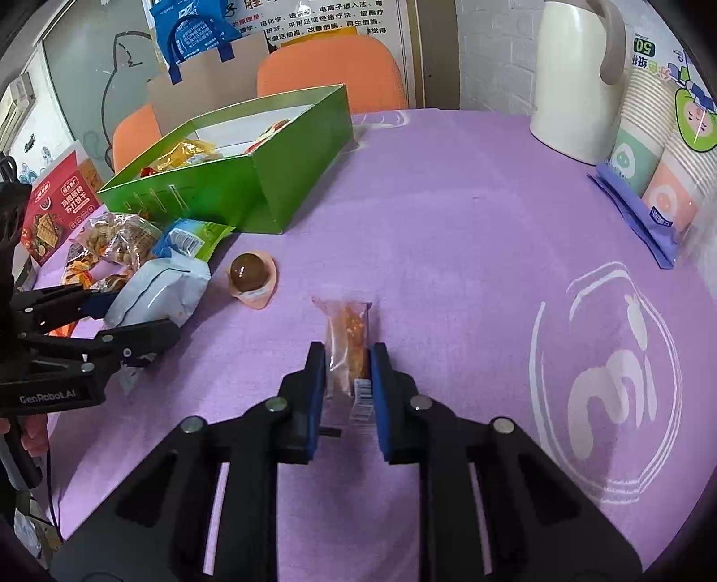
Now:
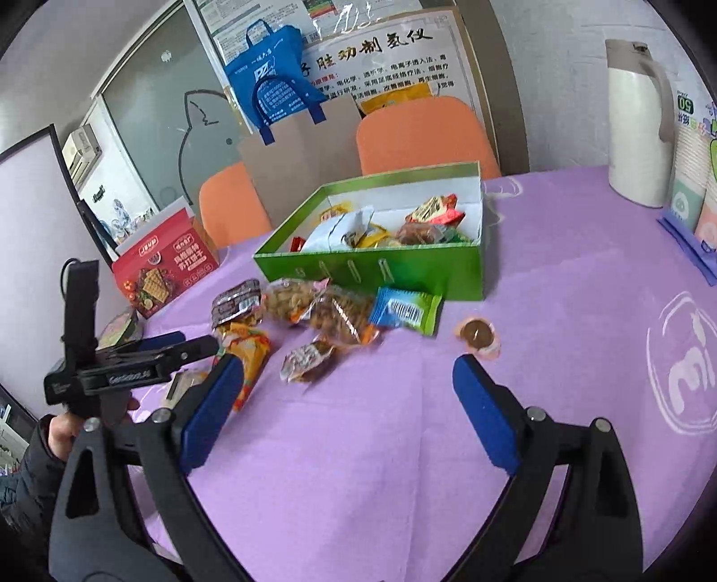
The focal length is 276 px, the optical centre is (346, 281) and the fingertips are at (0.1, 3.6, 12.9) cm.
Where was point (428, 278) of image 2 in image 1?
[224, 206]
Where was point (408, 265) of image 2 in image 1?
[199, 189]
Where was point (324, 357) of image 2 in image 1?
[109, 290]
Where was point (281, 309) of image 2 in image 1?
[98, 243]
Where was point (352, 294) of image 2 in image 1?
[150, 225]
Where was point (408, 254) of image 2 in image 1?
[188, 175]
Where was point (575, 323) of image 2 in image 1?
[412, 276]
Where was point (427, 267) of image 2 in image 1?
[221, 191]
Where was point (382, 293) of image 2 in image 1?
[176, 223]
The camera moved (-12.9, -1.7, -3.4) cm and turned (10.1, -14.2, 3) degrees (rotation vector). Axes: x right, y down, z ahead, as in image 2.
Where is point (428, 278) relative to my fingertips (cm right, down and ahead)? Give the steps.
In image 1: (224, 206)
Lens distortion: too large to triangulate
Depth ≈ 25.3 cm
Right of the camera ≈ 7.8 cm
Down from the camera ≈ -0.3 cm
From the fingertips = (right, down, depth) − fingertips = (7.8, -0.3, 25.3) − (0.1, 3.6, 12.9) = (7.7, -3.9, 12.4) cm
Between the fingers? no
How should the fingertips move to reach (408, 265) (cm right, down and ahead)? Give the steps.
In image 1: (199, 189)
Lens distortion: too large to triangulate
Depth ≈ 25.0 cm
Right of the camera = (x − centre x) × depth / focal length = (408 − 346) × 25.0 / 276 = 5.6 cm
Down from the camera = (y − centre y) × depth / focal length = (265 − 281) × 25.0 / 276 = -1.4 cm
From the fingertips = (right, down, depth) − fingertips = (5.6, -1.4, 25.0) − (0.1, 3.6, 12.9) = (5.5, -5.0, 12.1) cm
Between the fingers? no
